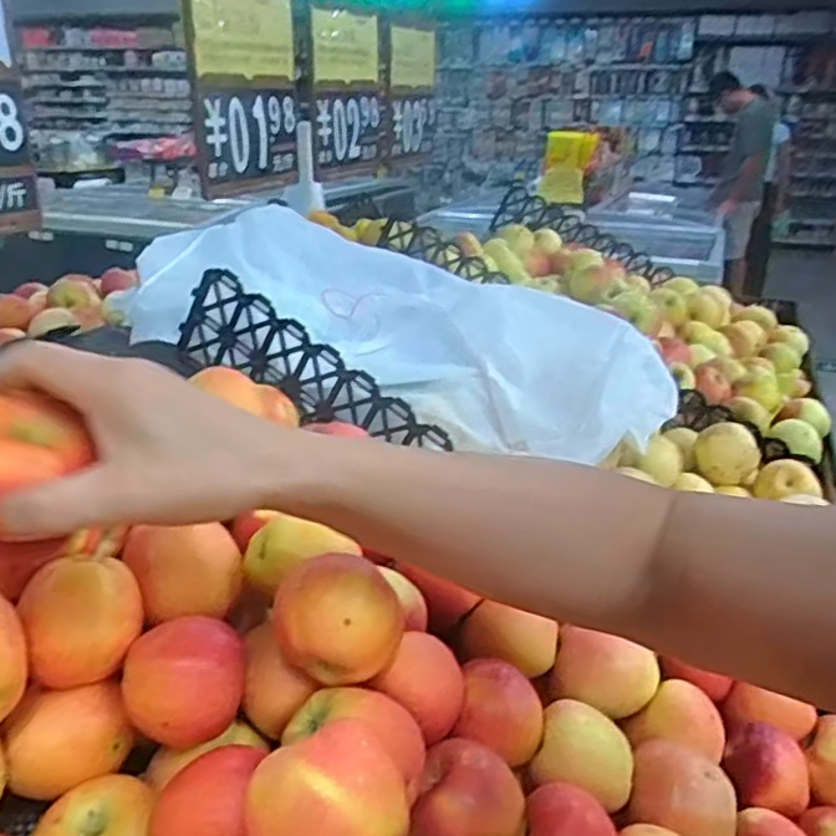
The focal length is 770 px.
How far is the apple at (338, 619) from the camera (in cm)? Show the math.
Edge pixels: (271, 619), (404, 619)
Physical span ≈ 7.5 cm
Apparent span = 404 − 271 = 133 px
Depth = focal length × physical span ÷ apparent span = 770 × 7.5 ÷ 133 = 43.4 cm
